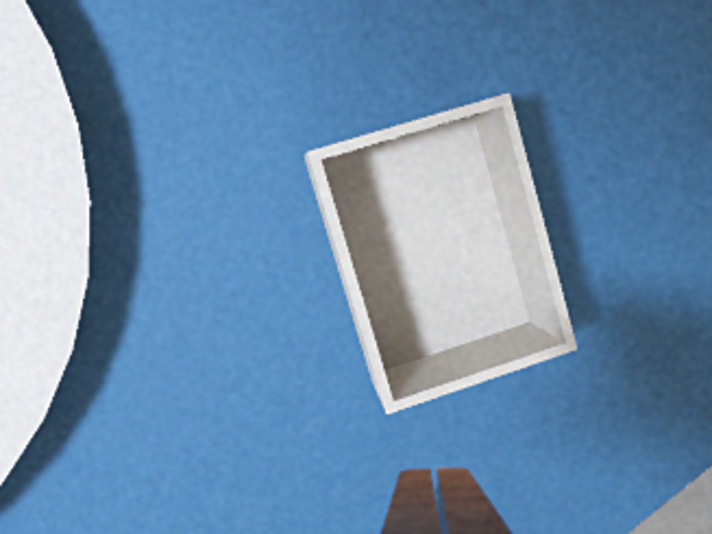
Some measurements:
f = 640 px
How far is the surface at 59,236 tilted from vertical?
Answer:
71 deg
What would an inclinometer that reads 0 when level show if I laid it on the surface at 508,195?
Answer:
90 deg
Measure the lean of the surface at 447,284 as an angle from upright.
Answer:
90 deg
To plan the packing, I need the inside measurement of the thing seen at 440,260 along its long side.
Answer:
8 cm
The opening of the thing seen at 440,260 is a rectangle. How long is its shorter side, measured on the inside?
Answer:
6 cm
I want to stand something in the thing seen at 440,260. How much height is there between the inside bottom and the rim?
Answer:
3 cm
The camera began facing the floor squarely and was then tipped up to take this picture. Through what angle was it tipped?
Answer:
10 deg
